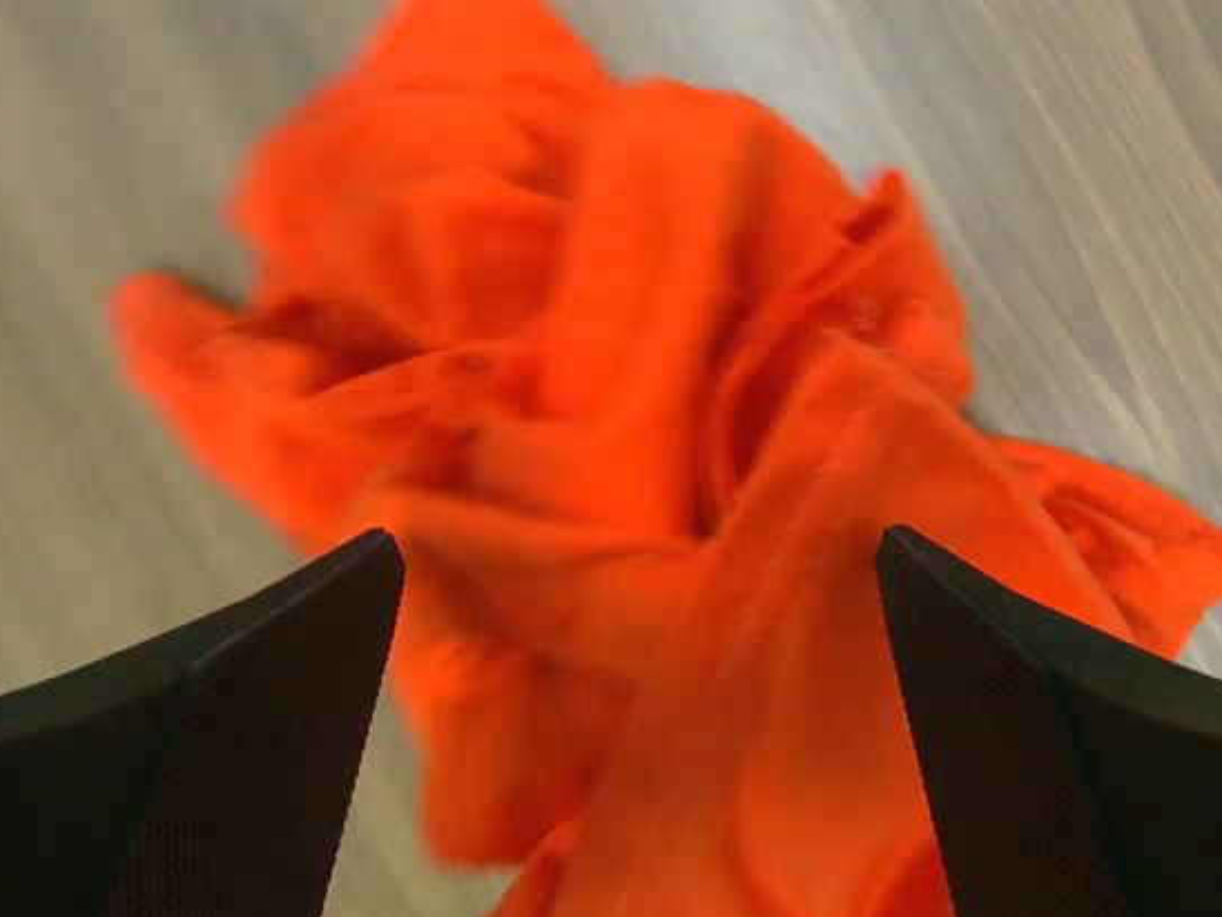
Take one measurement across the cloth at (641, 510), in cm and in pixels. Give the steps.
True size ≈ 14.8 cm
Edges: (427, 748), (917, 206)
Size in pixels = sqrt((917 - 427)^2 + (748 - 206)^2) = 731 px
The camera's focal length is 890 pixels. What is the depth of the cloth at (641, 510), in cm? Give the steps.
Distance = focal length * true size / size in pixels = 890 * 14.8 / 731 = 18.0 cm
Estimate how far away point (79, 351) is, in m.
0.278
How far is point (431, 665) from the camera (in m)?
0.175
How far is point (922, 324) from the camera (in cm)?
17.4
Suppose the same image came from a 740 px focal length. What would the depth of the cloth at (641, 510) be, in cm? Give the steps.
Distance = focal length * true size / size in pixels = 740 * 14.8 / 731 = 15.0 cm
